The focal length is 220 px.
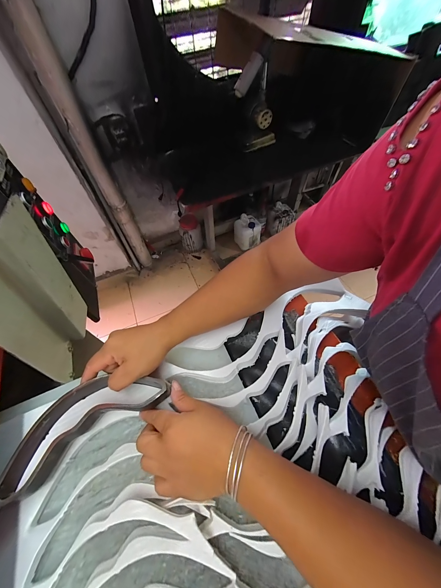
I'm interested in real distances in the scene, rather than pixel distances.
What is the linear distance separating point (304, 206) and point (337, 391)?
194.1 cm

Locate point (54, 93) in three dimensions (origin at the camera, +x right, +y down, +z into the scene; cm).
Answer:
(-67.0, -81.1, 83.6)

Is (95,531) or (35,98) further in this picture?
(35,98)

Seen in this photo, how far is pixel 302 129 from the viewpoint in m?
1.335

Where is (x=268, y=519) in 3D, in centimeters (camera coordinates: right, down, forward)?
(4.3, 20.7, 21.4)

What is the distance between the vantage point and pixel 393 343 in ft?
0.737

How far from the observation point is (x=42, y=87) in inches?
34.39

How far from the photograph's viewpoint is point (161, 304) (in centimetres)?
160.3

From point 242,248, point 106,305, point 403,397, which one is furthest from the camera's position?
point 242,248

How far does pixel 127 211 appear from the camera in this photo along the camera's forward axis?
139.6cm

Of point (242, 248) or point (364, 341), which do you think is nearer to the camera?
point (364, 341)

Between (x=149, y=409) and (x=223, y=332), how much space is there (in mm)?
158

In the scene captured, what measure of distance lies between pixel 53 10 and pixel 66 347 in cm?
114.3

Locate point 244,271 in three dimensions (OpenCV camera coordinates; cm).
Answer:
(3.6, -3.6, 34.2)

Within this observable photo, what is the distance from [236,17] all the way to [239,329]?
115.4 centimetres

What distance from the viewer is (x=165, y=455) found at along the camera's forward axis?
24.7cm

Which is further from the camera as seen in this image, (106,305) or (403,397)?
(106,305)

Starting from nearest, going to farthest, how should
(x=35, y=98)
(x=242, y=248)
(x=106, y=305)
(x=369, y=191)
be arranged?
(x=369, y=191) < (x=35, y=98) < (x=106, y=305) < (x=242, y=248)

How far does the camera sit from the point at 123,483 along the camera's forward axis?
0.289m

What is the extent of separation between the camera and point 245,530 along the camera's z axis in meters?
0.251

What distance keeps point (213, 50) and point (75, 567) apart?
1724 millimetres

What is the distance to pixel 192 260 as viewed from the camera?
1.852m

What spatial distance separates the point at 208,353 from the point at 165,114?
134.5 cm
